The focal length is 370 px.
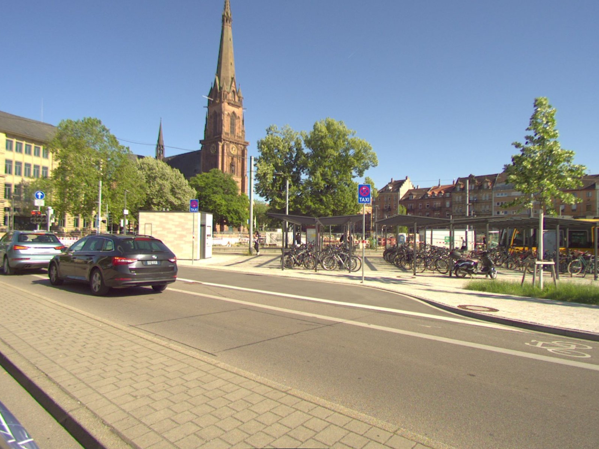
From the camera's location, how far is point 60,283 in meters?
10.5

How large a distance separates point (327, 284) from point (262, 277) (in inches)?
120

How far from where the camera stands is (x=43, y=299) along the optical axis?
7416mm

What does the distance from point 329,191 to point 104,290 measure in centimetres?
6070

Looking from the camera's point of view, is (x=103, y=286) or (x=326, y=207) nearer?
(x=103, y=286)

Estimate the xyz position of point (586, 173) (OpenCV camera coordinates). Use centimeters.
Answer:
(895, -155, 1185)

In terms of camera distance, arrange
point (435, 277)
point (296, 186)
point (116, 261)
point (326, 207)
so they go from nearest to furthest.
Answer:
point (116, 261) → point (435, 277) → point (326, 207) → point (296, 186)

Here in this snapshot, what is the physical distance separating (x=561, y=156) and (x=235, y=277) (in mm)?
11096

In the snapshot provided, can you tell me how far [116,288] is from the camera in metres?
8.52

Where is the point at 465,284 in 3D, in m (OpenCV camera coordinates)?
(6.16, 2.15, 14.00)

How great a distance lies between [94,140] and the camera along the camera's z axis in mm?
62000

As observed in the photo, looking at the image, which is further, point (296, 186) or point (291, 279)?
point (296, 186)

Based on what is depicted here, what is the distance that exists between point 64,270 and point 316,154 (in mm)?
52285

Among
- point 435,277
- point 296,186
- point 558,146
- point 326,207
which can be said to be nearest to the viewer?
point 558,146

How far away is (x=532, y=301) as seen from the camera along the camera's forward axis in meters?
9.43

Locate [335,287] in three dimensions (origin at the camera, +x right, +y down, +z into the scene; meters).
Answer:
(1.06, 1.85, 11.24)

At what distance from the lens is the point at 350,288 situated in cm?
1106

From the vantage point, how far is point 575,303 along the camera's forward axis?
9219 millimetres

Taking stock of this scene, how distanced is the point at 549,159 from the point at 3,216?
271 feet

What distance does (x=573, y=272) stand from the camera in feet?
54.0

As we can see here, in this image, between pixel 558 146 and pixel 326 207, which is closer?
pixel 558 146

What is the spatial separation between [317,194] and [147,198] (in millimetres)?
34271

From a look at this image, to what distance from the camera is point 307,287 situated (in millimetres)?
11354
